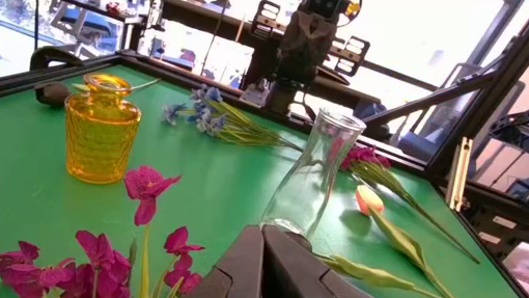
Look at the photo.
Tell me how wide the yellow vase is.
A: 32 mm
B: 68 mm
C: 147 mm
B: 68 mm
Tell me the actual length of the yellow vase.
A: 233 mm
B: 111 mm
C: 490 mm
B: 111 mm
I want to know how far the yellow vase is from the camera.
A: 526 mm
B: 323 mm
B: 323 mm
